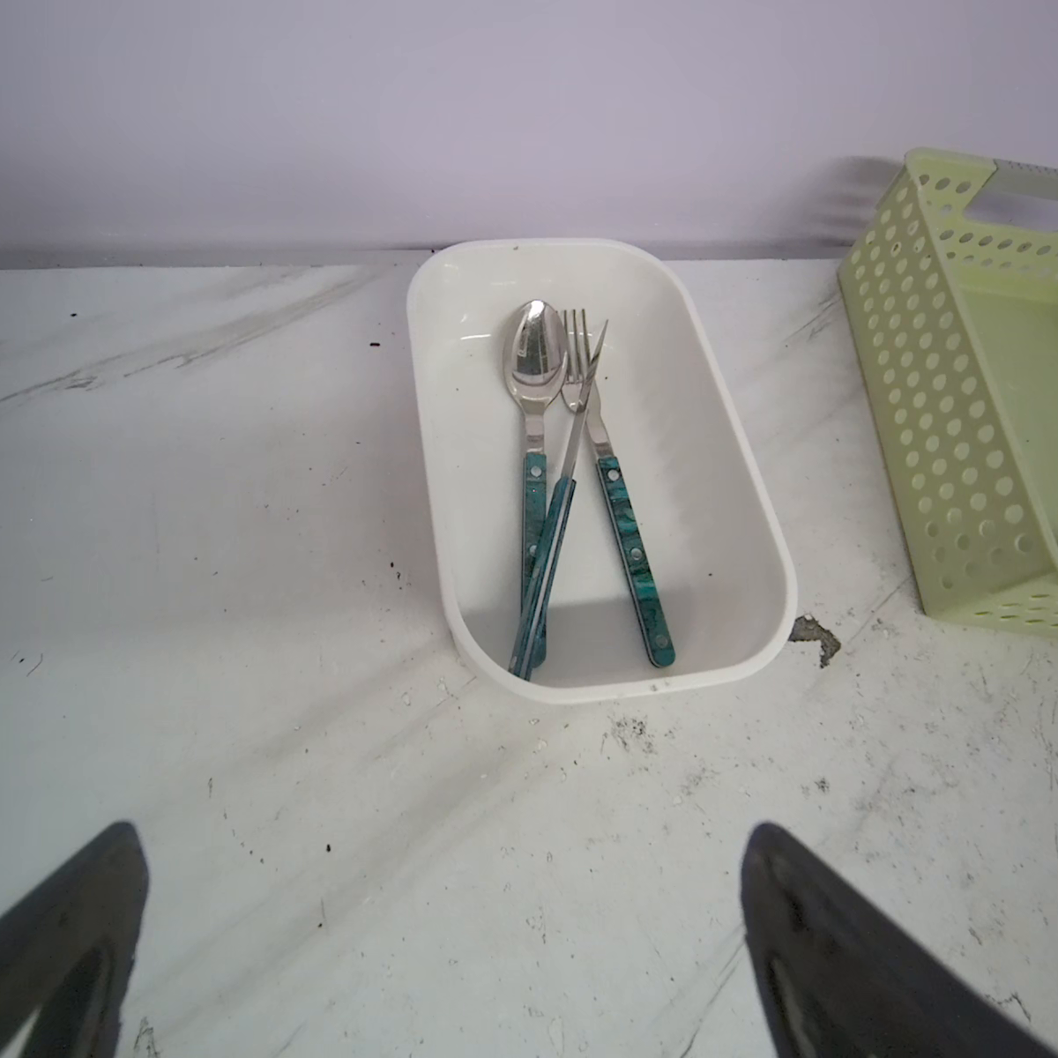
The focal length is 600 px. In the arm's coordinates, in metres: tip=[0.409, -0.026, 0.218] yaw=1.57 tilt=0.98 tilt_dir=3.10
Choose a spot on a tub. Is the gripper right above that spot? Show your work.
Tub: at (708, 549)
Going straight down, the gripper lands at: (414, 875)
Error right in the image ≈ 0.161 m
Error up in the image ≈ 0.147 m
Image right, in the arm's axes = (cos(yaw), sin(yaw)) = (cos(1.57), sin(1.57)) = (0.001, 1.000)
Image up, in the arm's axes = (-sin(yaw), cos(yaw)) = (-1.000, 0.001)
Move = error right × image right + error up × image up = 0.161 × (0.001, 1.000) + 0.147 × (-1.000, 0.001) = (-0.147, 0.161) m
Target = tip + move = (0.409, -0.026) + (-0.147, 0.161) = (0.262, 0.135) m
Length of the move = √((-0.147)² + 0.161²) = 0.218 m
Lined up (within 0.02 m)? 0.218 ≥ 0.02, so no
